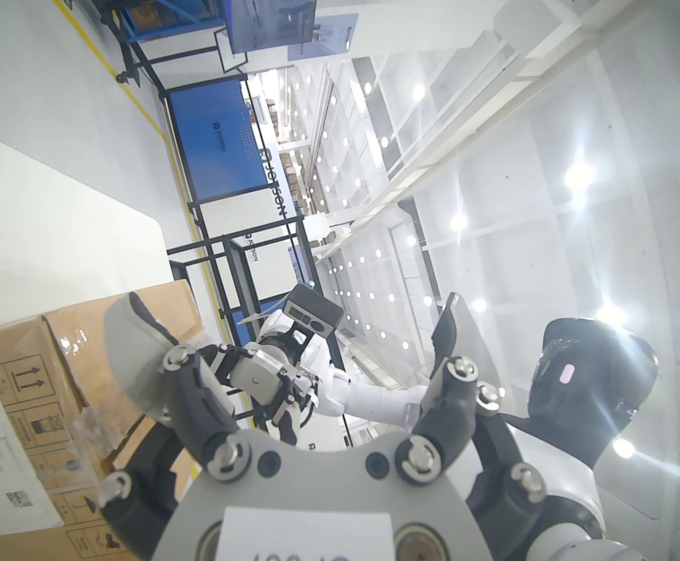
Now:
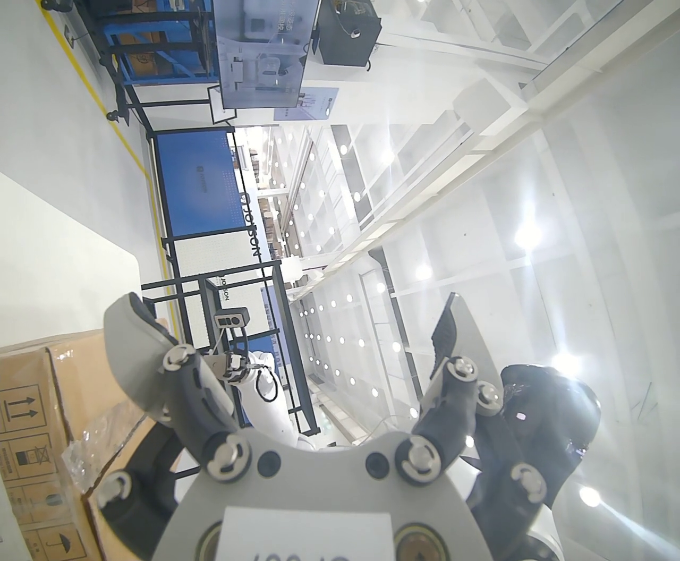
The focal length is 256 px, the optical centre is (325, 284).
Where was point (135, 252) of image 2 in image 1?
[159, 217]
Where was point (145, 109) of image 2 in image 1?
[154, 66]
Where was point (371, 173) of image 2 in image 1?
[400, 113]
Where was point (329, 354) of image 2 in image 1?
[359, 309]
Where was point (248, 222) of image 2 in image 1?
[271, 179]
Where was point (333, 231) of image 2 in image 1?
[359, 183]
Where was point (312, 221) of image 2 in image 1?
[336, 174]
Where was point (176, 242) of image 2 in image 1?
[202, 205]
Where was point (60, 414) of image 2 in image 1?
[69, 382]
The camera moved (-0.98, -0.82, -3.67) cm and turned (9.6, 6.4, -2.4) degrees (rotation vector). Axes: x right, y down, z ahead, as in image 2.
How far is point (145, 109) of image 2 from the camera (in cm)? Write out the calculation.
Match in image 1: (154, 66)
Lens distortion: too large to triangulate
Depth by eye: about 271.3 cm
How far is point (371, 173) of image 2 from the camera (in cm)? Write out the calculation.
Match in image 1: (400, 113)
Lens distortion: small
Without the rotation = (400, 113) rotated by (-9.6, -6.4, 2.4) degrees = (370, 175)
Shift in y = 175 - 173 = 2 px, too small to triangulate
Depth by eye: about 579.2 cm
